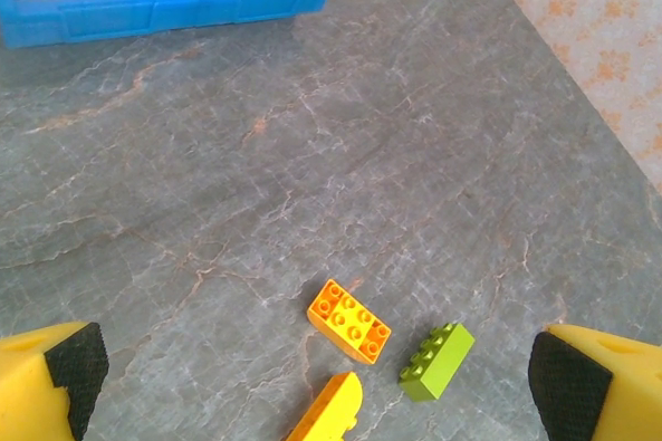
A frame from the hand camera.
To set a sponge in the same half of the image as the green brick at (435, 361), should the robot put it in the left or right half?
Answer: right
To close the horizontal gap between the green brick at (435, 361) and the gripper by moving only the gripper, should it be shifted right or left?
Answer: right
